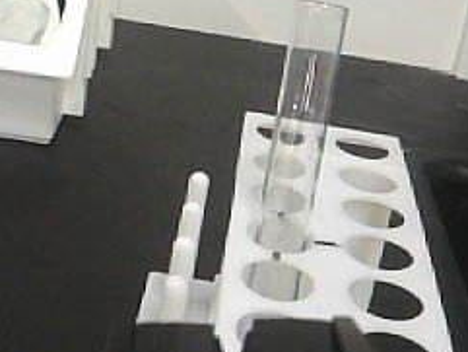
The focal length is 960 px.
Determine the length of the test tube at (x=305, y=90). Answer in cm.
Looks like 8.6 centimetres.
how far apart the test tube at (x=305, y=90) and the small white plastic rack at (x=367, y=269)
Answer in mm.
Somewhere around 70 millimetres.
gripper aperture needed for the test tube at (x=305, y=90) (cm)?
About 2.0 centimetres across.
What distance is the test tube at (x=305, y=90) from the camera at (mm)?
Somewhere near 344 millimetres.
